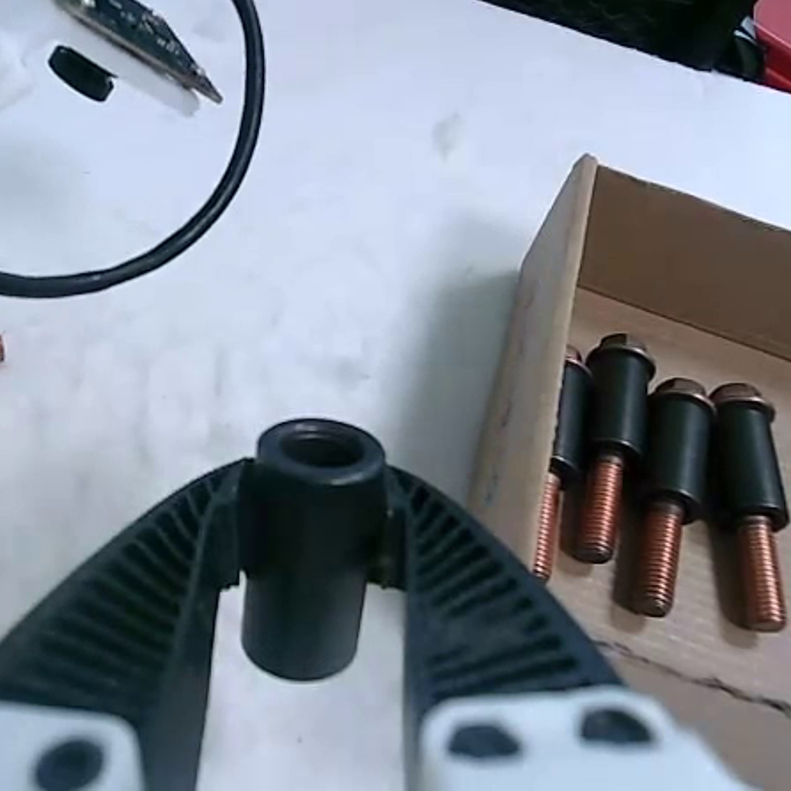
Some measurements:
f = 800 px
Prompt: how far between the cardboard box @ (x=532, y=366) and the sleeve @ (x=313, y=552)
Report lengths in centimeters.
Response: That's roughly 10.3 centimeters.

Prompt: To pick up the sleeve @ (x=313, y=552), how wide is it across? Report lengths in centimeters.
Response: It measures about 2.2 centimeters.

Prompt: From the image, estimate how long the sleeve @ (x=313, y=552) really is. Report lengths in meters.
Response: I'd say 0.042 meters.

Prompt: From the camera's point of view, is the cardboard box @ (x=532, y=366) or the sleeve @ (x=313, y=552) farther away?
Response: The cardboard box is further away.

